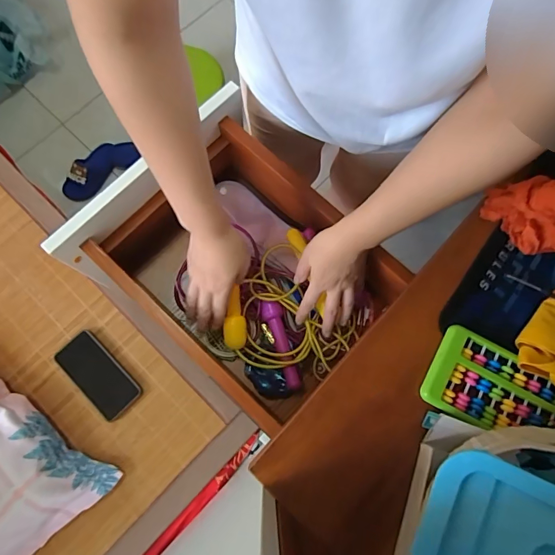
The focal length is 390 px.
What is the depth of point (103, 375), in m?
0.707
